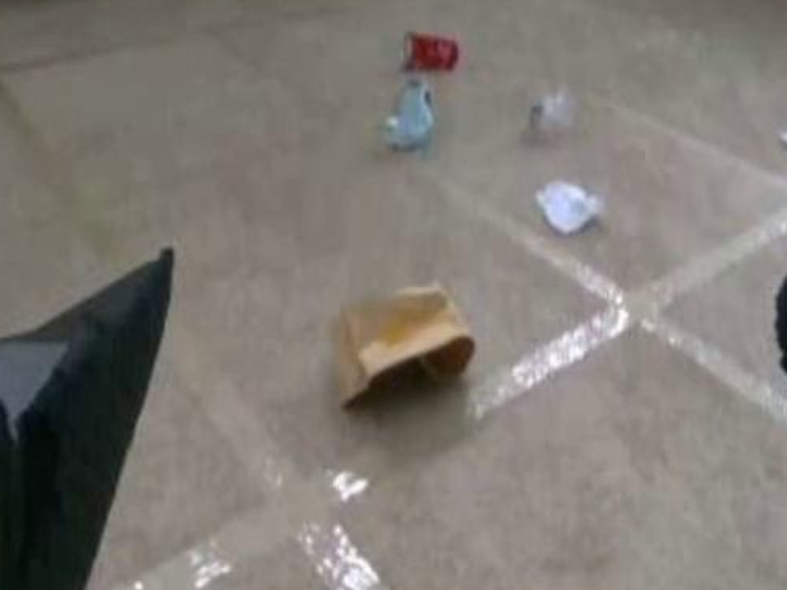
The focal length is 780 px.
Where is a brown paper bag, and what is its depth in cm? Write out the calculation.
Position in the image: (408, 329)
Opposite edges: (337, 357), (466, 324)
Apparent size = √((466 - 337)² + (357 - 324)²) = 133 px
True size ≈ 15.2 cm
Depth = focal length · true size / apparent size = 780 · 15.2 / 133 = 89.1 cm
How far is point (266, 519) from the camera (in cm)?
77.4
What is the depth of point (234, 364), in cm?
95.6
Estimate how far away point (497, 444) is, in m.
0.876
